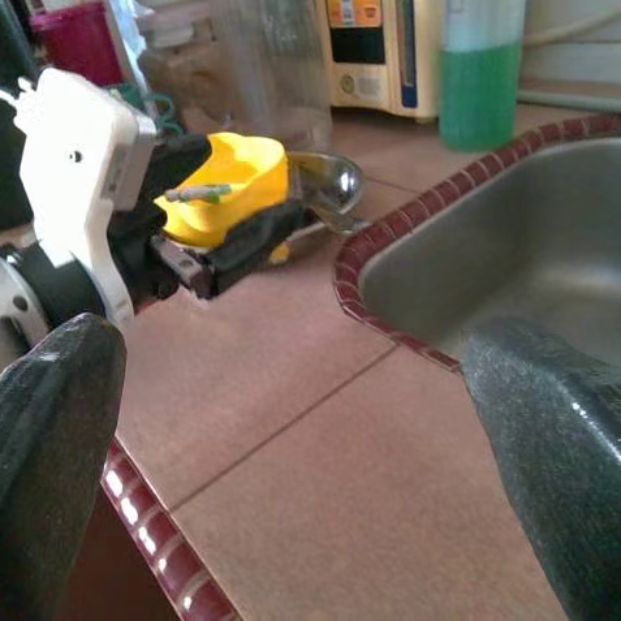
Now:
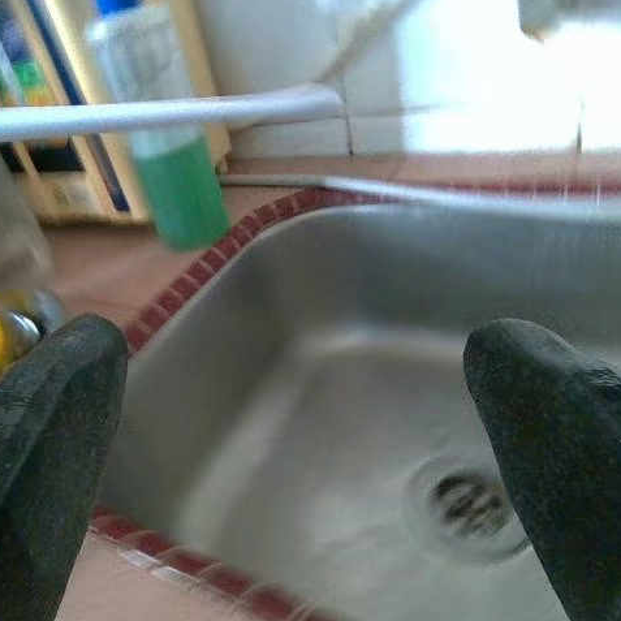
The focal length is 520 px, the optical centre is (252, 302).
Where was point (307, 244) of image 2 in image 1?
[586, 170]
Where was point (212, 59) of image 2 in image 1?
out of view
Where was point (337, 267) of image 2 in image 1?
[611, 201]
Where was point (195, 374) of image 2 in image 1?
[447, 264]
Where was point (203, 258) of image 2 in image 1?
[482, 161]
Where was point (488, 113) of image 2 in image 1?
out of view
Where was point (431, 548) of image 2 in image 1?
out of view
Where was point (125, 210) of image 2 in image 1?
[412, 106]
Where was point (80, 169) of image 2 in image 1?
[378, 61]
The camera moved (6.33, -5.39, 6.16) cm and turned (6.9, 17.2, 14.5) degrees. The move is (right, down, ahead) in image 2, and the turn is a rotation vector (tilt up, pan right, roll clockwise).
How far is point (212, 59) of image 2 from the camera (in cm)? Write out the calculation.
In image 1: out of view, so can't triangulate
Depth ≈ 51.0 cm
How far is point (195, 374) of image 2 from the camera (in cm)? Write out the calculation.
In image 1: (447, 264)
Lens distortion: small
Corrected for the turn = (447, 264) rotated by (-6.9, -17.2, -14.5) degrees = (277, 301)
Disparity in x = 277 − 195 = 82 px
Pixels from centre = 277 − 252 = 25 px
Depth = (focal length × move right − pixels from centre × move ahead) ÷ disparity = (520 × 6.33 − 25 × 6.16) ÷ 82 = (3291.6 − 154) ÷ 82 = 3137.6 ÷ 82 = 38.3 cm
